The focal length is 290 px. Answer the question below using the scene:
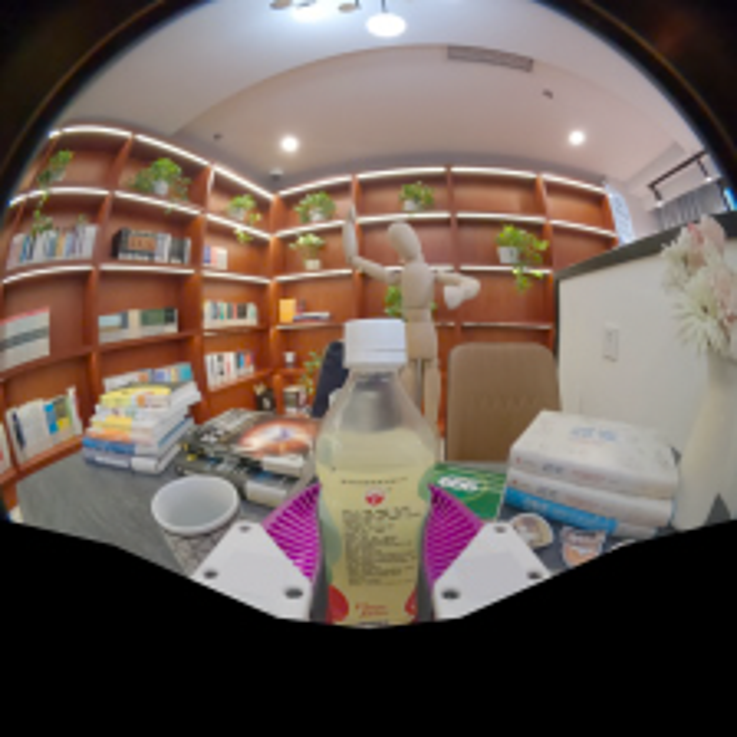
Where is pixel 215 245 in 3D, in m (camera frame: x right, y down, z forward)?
(-1.248, -0.982, 1.921)

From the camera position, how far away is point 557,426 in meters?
0.33

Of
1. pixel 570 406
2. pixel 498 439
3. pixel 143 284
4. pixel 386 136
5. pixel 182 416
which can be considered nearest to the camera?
pixel 182 416

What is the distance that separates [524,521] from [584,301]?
0.86 metres

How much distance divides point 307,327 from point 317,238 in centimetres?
79.6

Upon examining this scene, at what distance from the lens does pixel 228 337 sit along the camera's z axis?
7.146ft

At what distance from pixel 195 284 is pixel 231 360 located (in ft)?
2.41

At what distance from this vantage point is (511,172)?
1.73 metres

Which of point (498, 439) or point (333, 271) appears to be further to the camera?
point (333, 271)

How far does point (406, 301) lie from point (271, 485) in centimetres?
27.3

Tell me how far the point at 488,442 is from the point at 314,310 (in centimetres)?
210.7

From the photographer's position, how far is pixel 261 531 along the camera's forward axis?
0.284 feet

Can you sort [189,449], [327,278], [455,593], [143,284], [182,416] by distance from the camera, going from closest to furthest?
[455,593] → [189,449] → [182,416] → [143,284] → [327,278]

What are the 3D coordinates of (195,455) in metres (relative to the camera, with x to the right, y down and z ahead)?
(-0.274, 0.140, 0.375)

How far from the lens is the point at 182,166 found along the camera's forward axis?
1.34 meters

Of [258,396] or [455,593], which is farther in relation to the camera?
[258,396]

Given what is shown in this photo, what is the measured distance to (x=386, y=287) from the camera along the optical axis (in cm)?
233.8

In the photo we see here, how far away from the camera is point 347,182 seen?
7.014ft

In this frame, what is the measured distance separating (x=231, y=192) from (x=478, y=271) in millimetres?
2276

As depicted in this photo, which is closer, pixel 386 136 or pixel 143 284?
pixel 143 284

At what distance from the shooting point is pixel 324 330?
2.58 m

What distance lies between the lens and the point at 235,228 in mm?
2067

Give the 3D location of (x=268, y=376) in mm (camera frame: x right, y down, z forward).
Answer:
(-978, 94, 2636)
